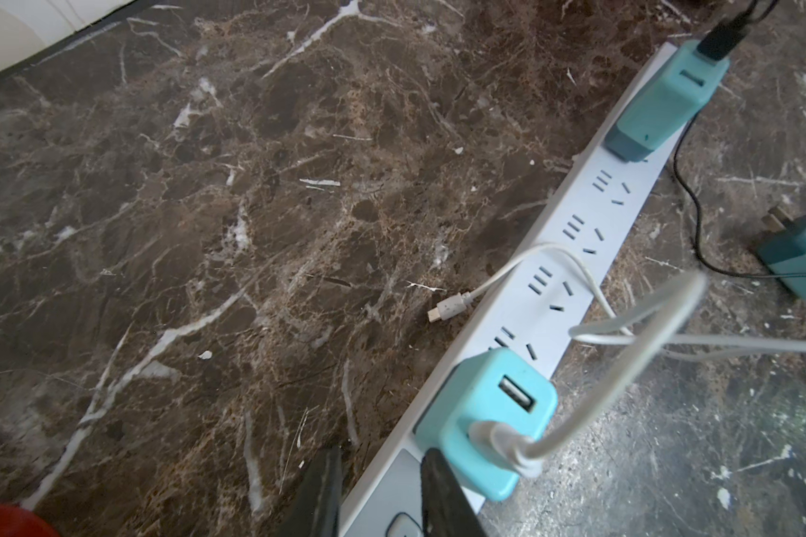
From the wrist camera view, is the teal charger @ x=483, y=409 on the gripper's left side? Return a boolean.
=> false
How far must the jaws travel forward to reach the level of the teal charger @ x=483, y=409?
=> 1.3 centimeters
